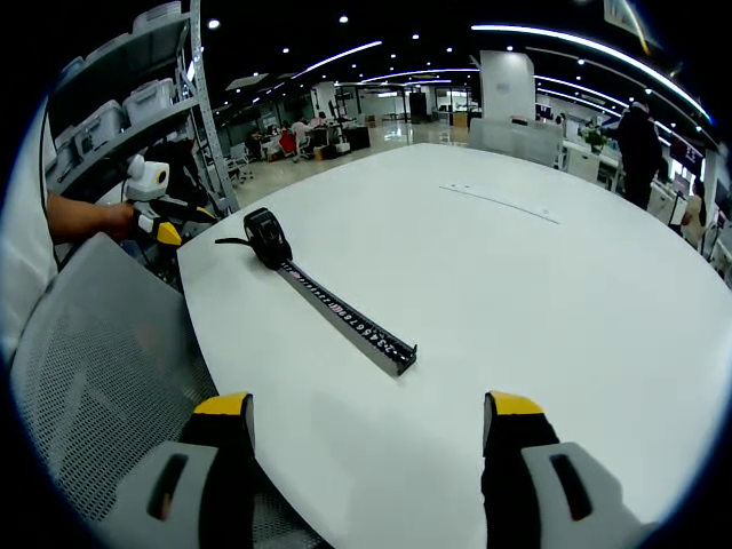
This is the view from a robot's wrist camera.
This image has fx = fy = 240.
* **the spot at pixel 278,272 observed depth:** 34.4 cm
* **the spot at pixel 524,381 camera depth:** 17.4 cm
* **Euclidean distance the spot at pixel 451,135 to the spot at pixel 356,364:** 565.9 cm
* **camera range to the spot at pixel 193,272:** 39.5 cm
* **nearer to lens (the spot at pixel 470,128 / the spot at pixel 451,135):** the spot at pixel 470,128
* **the spot at pixel 356,364 distance to camera:** 21.7 cm
